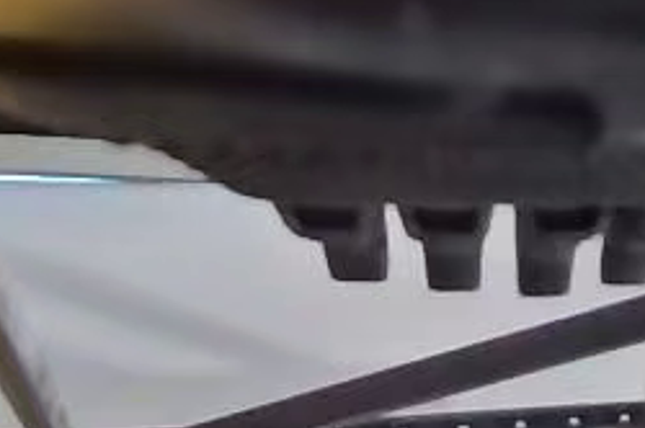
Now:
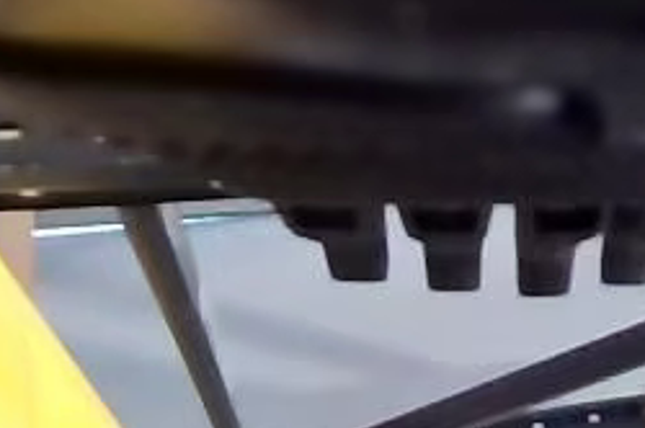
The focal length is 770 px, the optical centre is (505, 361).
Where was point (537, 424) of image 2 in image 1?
out of view
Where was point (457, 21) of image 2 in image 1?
on the gripper
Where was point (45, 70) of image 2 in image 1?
on the gripper
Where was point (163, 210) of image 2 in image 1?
out of view
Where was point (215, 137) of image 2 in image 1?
on the gripper
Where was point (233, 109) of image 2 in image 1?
on the gripper
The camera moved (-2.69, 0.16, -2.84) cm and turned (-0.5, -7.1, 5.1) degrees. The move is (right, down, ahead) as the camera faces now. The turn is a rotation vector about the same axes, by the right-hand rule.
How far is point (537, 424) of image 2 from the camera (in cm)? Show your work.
Match in image 1: out of view, so can't triangulate
Depth ≈ 65.5 cm
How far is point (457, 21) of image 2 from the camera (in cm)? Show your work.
Match in image 1: it moves with the camera, so can't triangulate
Depth ≈ 4.5 cm
